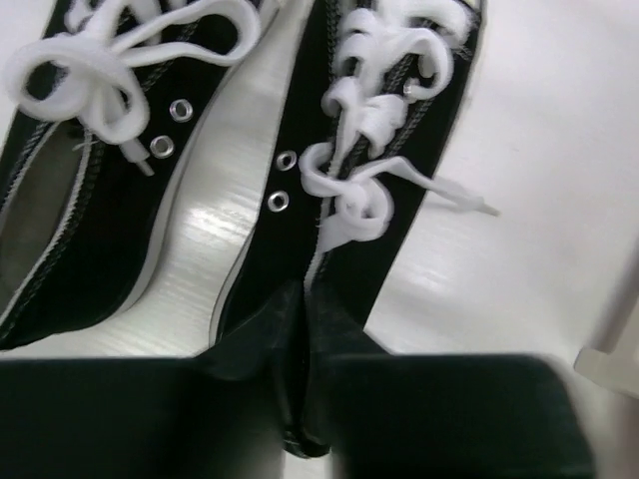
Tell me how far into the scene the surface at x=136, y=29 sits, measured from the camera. 12.4 centimetres
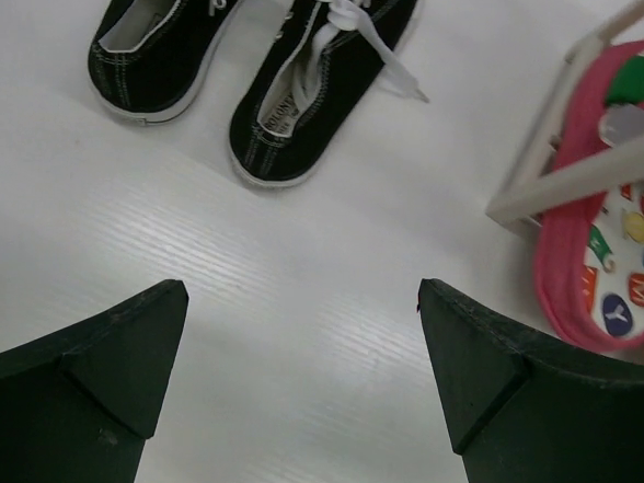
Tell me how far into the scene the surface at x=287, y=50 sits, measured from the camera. 25.2 centimetres
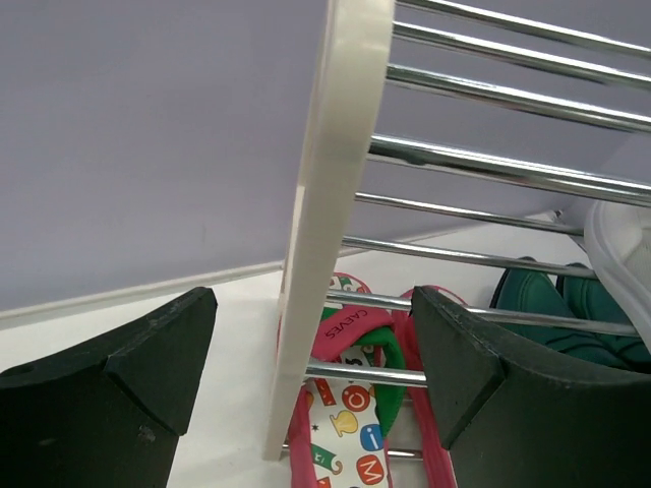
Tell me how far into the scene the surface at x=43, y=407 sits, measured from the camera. 6.4 centimetres
